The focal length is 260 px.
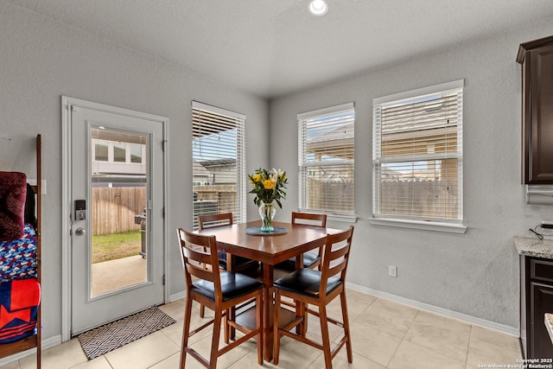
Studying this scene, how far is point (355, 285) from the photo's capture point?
332 cm

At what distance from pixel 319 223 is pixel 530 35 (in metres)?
2.86

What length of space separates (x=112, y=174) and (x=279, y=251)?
1905mm

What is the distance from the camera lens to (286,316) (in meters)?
2.37

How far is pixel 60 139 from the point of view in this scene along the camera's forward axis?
2234 millimetres

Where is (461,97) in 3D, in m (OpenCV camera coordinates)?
(1.82, -0.86, 2.60)

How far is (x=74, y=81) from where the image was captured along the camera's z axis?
232cm

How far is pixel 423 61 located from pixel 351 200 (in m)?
1.72

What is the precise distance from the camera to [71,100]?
2.27 metres

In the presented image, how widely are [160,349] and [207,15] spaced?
8.97 ft

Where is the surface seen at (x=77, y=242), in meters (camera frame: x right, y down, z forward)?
(-1.76, 0.51, 2.34)

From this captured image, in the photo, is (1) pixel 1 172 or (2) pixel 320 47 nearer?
(1) pixel 1 172

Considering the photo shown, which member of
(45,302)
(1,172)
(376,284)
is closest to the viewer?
(1,172)

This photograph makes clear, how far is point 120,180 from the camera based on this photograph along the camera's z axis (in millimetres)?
2604

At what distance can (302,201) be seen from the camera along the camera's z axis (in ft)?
12.8

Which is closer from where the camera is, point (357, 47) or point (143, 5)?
point (143, 5)

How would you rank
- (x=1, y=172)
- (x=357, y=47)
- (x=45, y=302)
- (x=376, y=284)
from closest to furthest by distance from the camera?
1. (x=1, y=172)
2. (x=45, y=302)
3. (x=357, y=47)
4. (x=376, y=284)

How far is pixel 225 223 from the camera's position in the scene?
3.59m

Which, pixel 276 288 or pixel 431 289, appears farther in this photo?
pixel 431 289

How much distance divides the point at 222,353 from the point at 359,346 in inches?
46.2

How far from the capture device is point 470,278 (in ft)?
8.36

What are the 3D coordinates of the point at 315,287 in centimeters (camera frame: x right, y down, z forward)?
(27, 70, 181)

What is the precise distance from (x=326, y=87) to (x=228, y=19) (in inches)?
68.6
